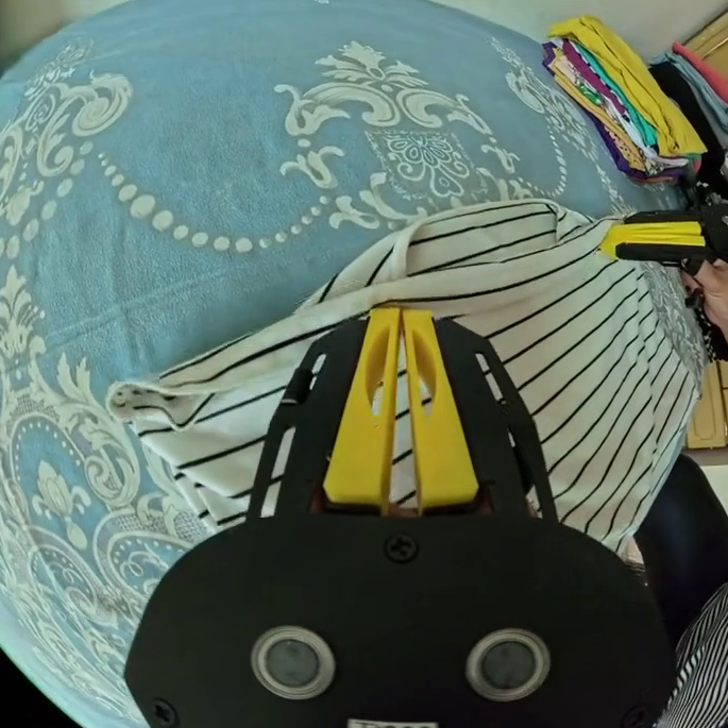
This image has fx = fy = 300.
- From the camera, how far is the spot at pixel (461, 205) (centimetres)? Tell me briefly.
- Depth: 31cm.
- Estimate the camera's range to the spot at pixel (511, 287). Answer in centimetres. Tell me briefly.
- 29cm or so.
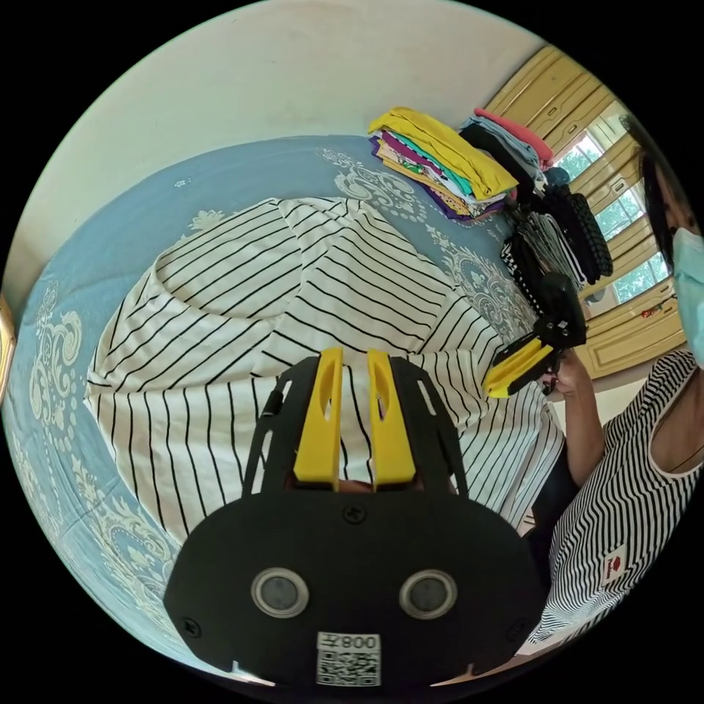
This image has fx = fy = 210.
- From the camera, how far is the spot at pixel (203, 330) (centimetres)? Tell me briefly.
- Depth: 26cm.
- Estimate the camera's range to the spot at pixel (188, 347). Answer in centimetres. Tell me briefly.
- 25cm or so.
